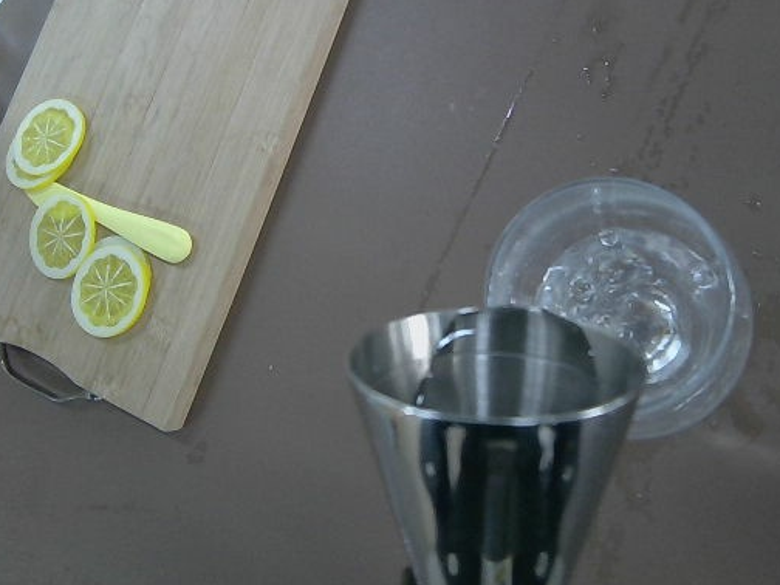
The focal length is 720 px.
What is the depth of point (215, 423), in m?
0.44
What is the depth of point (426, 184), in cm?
42.3
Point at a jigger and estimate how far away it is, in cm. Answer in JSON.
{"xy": [516, 437], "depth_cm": 14.0}
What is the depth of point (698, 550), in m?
0.34
